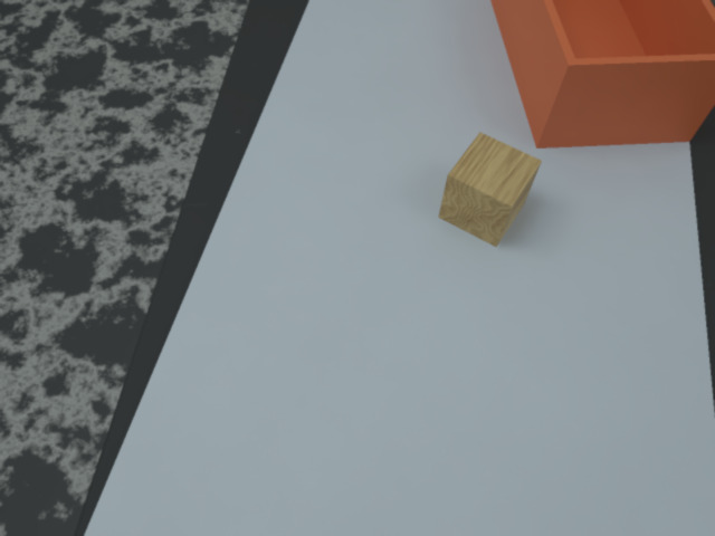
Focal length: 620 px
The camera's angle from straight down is 32 deg.
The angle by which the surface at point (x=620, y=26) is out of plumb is 90 deg.
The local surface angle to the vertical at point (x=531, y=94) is 0 deg.
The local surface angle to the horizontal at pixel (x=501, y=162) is 0 deg.
